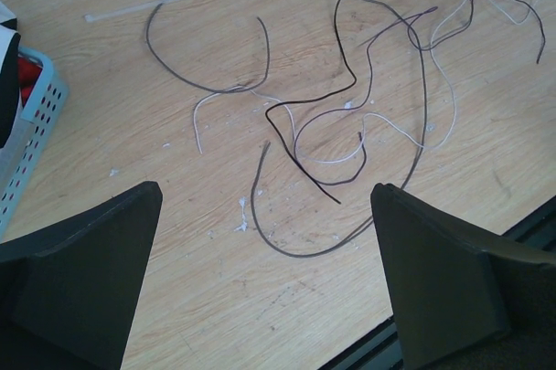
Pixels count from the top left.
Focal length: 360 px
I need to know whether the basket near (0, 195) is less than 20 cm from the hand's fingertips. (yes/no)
no
